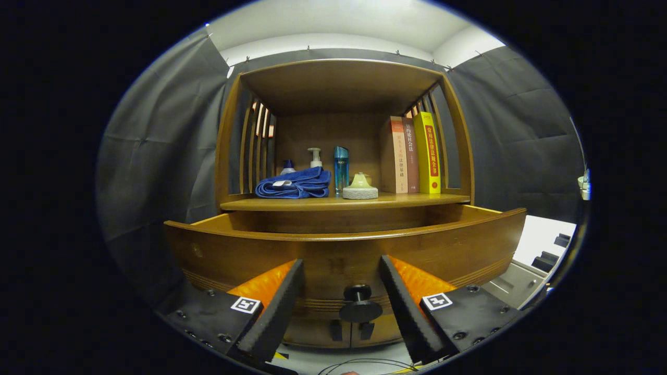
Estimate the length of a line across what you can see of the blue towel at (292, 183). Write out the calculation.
True span ≈ 20.4 cm
Endpoints: (257, 185), (330, 181)
Span in pixels = √((330 - 257)² + (185 - 181)²) = 73 px
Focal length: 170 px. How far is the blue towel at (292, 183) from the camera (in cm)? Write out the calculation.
Depth = focal length × true span / span in pixels = 170 × 20.4 / 73 = 47.5 cm
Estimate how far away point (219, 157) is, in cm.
30.6
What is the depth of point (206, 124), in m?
0.80
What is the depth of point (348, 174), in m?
0.67
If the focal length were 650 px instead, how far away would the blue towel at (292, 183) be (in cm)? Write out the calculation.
Depth = focal length × true span / span in pixels = 650 × 20.4 / 73 = 181.6 cm
